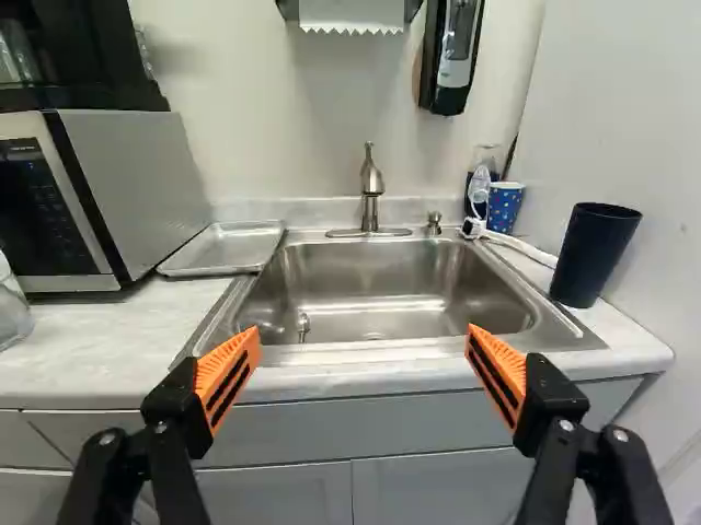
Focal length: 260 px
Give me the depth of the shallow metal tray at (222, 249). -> 69.2 centimetres
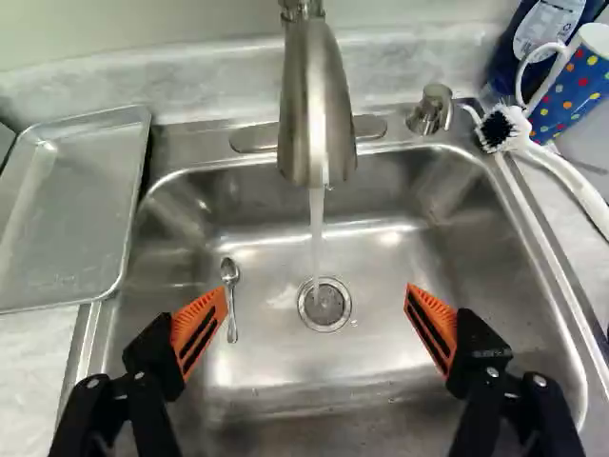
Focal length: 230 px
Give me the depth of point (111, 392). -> 10.1 centimetres
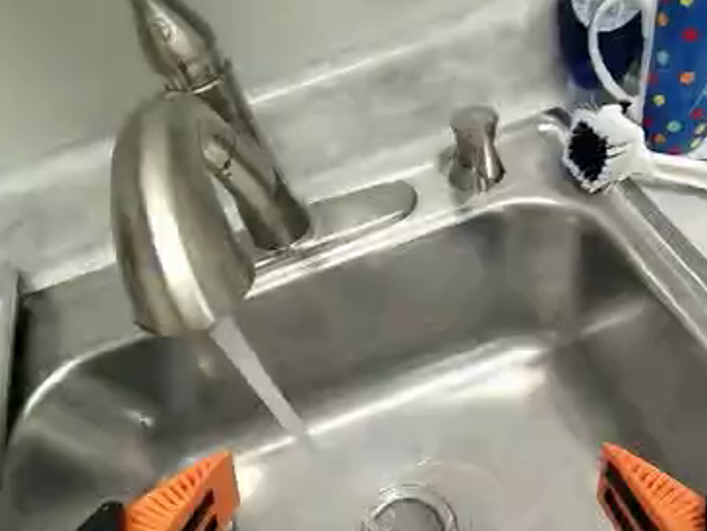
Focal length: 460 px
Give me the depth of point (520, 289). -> 48.5 centimetres
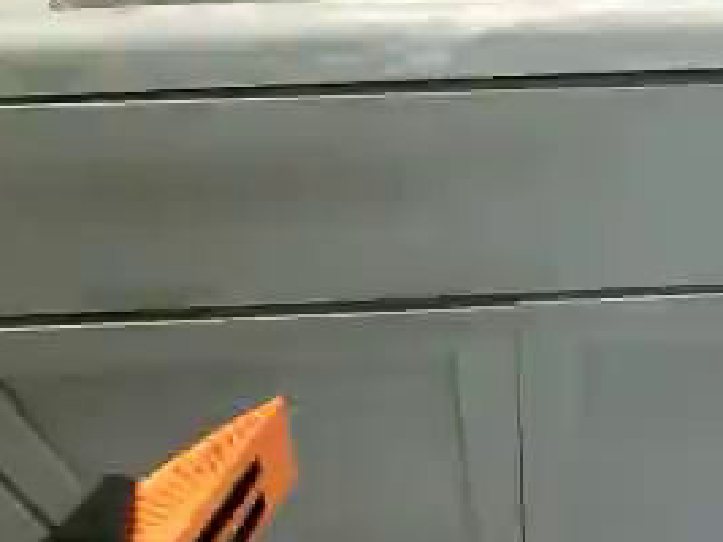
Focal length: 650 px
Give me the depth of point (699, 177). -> 36.3 centimetres
